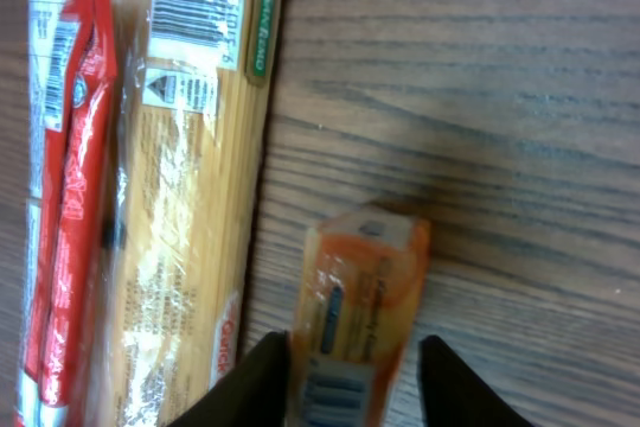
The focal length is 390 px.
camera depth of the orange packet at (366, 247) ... 3 inches.
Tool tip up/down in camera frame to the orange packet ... Up.
